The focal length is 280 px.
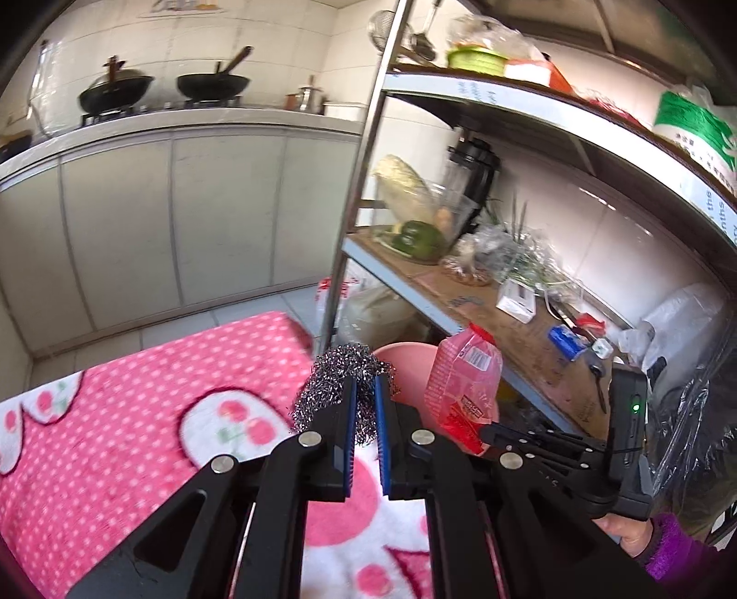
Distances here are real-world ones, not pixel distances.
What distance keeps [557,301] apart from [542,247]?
0.141 metres

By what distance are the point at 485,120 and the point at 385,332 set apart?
0.665 meters

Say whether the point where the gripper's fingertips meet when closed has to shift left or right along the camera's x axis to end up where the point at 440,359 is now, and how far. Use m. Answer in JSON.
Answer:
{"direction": "right", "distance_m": 0.074}

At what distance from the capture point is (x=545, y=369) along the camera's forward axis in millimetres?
376

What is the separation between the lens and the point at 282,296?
123.2cm

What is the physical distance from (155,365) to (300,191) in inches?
34.91

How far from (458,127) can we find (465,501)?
0.894m

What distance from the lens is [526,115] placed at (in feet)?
0.919

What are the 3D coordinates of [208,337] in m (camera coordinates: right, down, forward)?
(-0.200, 0.029, 0.319)

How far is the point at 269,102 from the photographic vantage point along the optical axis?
1078 millimetres

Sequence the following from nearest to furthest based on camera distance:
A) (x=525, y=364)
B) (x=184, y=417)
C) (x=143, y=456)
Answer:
1. (x=143, y=456)
2. (x=184, y=417)
3. (x=525, y=364)

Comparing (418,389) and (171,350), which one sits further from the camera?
(418,389)

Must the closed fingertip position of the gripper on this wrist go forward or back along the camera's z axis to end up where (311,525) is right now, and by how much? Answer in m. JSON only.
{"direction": "forward", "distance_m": 0.064}

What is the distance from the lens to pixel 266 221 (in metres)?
0.971

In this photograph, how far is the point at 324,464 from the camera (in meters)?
0.071

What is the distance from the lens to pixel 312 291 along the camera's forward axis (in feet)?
4.320

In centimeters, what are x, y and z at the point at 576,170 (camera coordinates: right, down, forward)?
(53.0, -36.4, 49.8)

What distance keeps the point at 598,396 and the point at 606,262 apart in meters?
0.374

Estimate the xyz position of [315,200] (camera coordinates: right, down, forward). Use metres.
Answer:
(-0.204, -0.453, 1.048)

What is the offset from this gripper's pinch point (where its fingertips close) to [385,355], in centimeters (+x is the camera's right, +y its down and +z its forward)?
(3.0, 3.0, 31.6)

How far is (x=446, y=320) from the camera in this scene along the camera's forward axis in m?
0.483

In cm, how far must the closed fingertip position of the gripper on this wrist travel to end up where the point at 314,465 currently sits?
6.2

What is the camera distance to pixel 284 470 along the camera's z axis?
6.2cm

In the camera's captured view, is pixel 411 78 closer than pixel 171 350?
No

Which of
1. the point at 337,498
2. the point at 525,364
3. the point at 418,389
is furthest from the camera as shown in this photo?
the point at 418,389

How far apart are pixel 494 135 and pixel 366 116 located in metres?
0.408

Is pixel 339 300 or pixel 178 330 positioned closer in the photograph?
pixel 339 300
